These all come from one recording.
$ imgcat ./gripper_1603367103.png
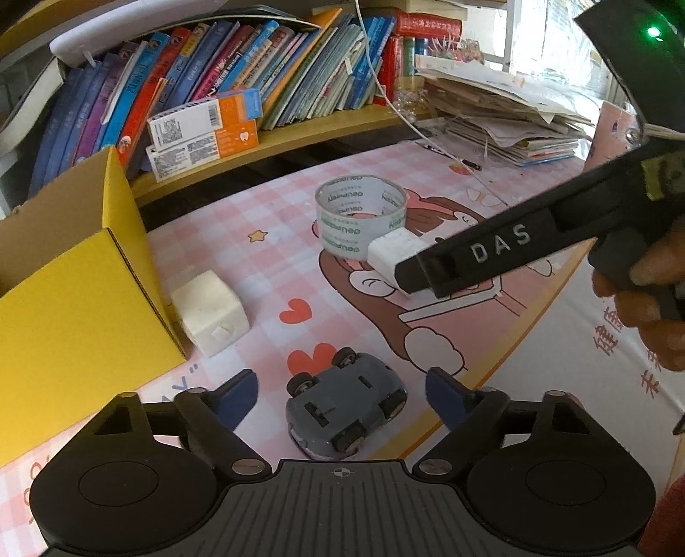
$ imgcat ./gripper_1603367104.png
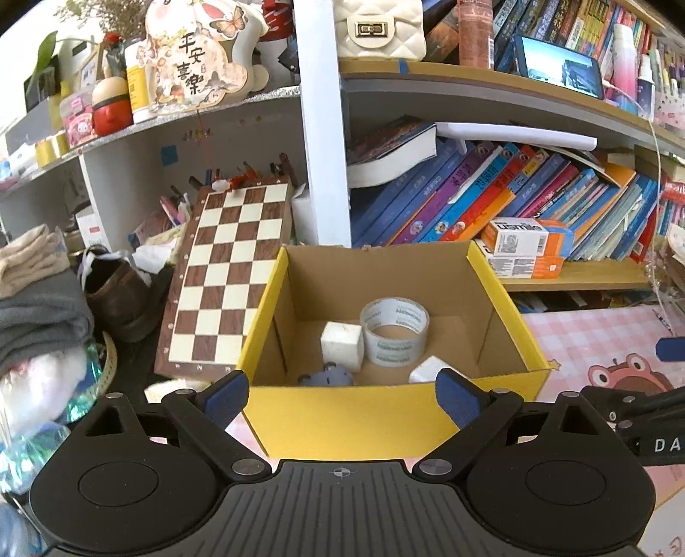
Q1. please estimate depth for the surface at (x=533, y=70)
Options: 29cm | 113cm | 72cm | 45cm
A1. 29cm

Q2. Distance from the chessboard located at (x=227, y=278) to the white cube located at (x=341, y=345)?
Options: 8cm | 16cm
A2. 16cm

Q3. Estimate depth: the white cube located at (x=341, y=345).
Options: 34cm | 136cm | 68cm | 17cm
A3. 34cm

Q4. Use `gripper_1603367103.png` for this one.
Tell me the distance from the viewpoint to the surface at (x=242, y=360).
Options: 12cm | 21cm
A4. 21cm

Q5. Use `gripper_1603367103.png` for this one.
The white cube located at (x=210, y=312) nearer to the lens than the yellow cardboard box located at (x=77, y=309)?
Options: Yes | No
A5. No

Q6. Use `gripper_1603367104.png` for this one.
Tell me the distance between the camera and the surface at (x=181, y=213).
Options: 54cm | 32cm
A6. 54cm

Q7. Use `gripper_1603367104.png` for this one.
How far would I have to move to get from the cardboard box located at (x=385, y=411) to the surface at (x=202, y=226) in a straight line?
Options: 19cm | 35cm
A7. 35cm

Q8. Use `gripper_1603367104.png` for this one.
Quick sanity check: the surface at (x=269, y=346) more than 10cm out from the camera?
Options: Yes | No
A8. Yes

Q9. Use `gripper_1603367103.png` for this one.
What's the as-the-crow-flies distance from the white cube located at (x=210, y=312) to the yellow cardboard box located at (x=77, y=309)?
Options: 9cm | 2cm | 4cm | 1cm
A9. 9cm

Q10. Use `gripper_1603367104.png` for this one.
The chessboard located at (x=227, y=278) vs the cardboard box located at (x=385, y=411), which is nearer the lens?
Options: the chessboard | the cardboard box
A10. the cardboard box

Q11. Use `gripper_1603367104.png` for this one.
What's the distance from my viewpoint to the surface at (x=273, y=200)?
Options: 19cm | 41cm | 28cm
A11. 41cm

